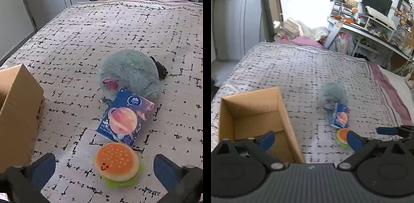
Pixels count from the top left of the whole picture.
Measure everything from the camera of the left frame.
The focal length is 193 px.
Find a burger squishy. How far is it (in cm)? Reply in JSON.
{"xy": [117, 164], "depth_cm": 22.2}
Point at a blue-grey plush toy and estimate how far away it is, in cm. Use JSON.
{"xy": [129, 71], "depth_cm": 26.6}
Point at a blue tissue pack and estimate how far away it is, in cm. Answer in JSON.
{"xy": [125, 120], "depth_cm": 25.5}
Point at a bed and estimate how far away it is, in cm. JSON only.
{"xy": [201, 48], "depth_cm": 37.3}
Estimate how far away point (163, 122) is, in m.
0.28
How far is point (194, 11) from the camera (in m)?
0.50
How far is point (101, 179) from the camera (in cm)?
24.3
